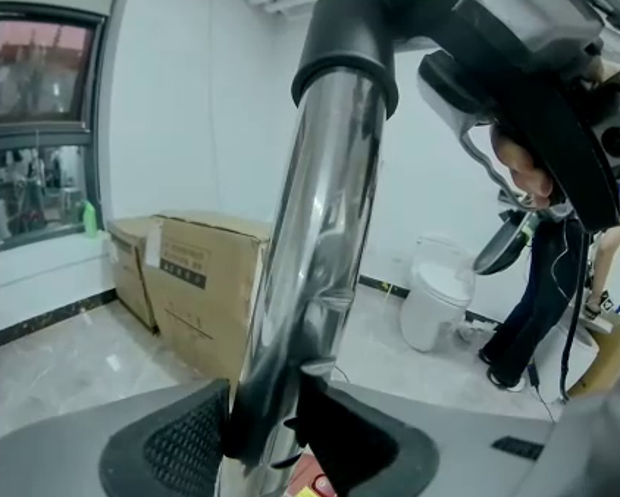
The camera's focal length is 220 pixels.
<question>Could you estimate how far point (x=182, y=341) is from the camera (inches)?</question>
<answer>29.9 in</answer>
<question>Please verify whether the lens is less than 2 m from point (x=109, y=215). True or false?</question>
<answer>True</answer>
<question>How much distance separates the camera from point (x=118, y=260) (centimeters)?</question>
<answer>89.2 cm</answer>
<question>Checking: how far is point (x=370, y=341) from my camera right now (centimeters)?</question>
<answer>129.3 cm</answer>
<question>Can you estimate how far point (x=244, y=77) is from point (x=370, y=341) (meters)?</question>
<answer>2.281 m</answer>
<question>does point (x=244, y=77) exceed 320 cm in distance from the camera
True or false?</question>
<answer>False</answer>
